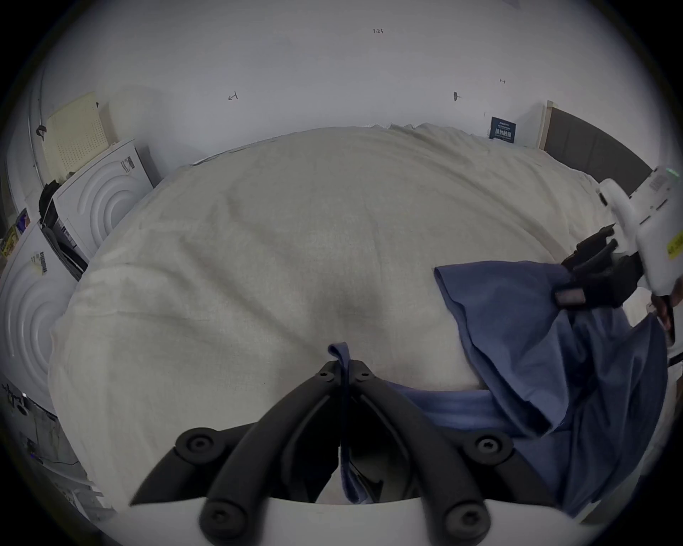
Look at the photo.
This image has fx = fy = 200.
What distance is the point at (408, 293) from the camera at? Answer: roughly 16.0 centimeters
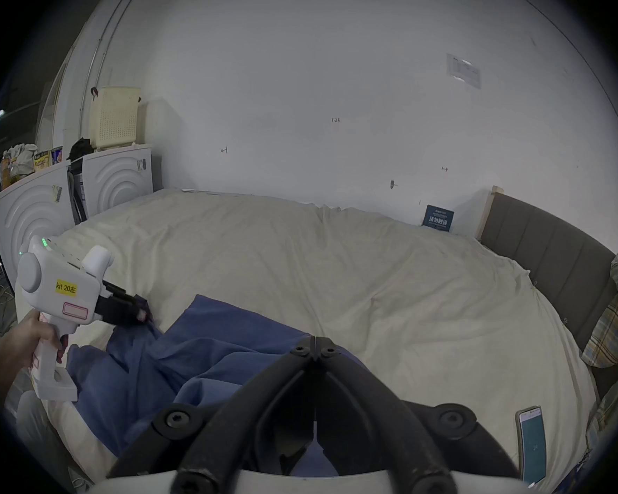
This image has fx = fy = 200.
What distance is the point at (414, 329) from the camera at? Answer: roughly 29.6 centimeters
